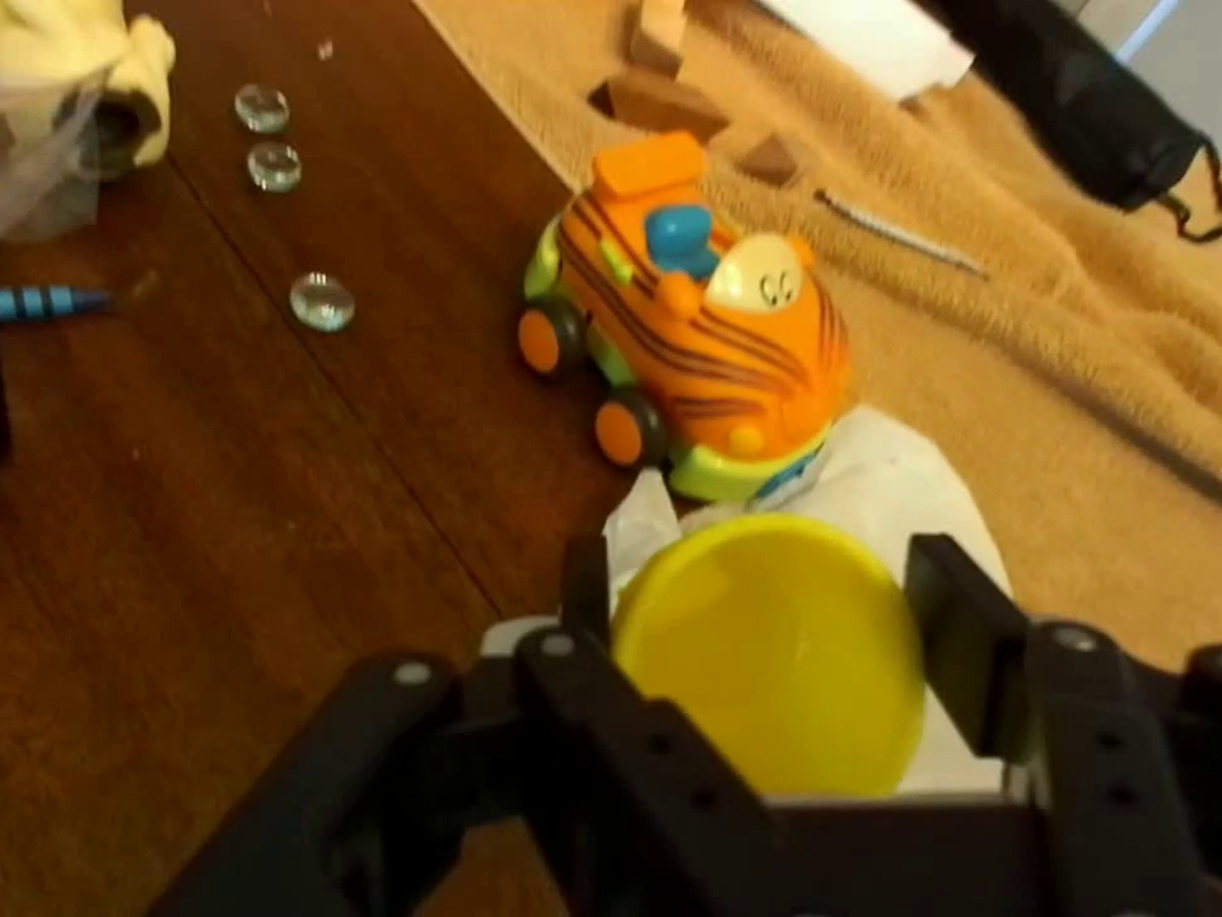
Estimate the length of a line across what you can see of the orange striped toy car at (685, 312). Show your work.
Physical size ≈ 11.6 cm
Endpoints: (561, 210), (827, 429)
Size in the image = √((827 − 561)² + (429 − 210)²) = 345 px
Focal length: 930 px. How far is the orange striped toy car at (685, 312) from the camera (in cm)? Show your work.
Depth = focal length × physical size / size in the image = 930 × 11.6 / 345 = 31.3 cm
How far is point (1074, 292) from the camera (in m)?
0.48
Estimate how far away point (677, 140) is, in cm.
33.0
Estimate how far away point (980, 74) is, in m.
0.62
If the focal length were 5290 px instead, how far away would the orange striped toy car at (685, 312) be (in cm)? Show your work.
Depth = focal length × physical size / size in the image = 5290 × 11.6 / 345 = 177.9 cm
